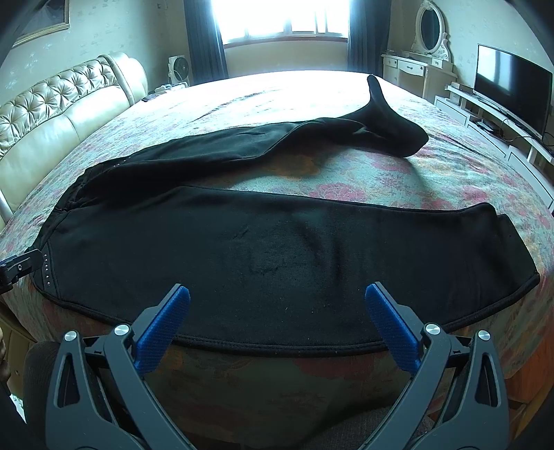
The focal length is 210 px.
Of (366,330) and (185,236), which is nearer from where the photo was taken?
(366,330)

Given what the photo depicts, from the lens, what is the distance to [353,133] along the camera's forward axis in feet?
1.098

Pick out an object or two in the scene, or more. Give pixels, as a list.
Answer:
- TV [512, 90]
- oval mirror [429, 27]

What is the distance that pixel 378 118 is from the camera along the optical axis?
0.989 ft

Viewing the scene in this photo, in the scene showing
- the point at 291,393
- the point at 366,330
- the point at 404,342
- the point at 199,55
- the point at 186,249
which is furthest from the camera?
the point at 199,55

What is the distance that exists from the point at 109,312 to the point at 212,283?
0.393ft

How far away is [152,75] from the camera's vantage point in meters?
1.767

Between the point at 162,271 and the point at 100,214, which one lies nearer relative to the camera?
the point at 162,271

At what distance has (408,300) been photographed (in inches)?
5.52

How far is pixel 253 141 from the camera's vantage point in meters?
0.353

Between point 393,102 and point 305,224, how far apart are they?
2.329ft

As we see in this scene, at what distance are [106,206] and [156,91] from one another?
81.63 inches

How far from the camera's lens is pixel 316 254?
18.3 centimetres

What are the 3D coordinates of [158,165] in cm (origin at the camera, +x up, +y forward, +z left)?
(9.2, 28.5, 18.4)

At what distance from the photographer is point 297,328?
0.138 meters

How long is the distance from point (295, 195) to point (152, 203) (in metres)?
0.195

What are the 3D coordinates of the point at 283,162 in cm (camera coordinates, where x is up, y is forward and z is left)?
(9.2, 30.6, -1.0)

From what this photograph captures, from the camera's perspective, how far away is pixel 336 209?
21.9cm
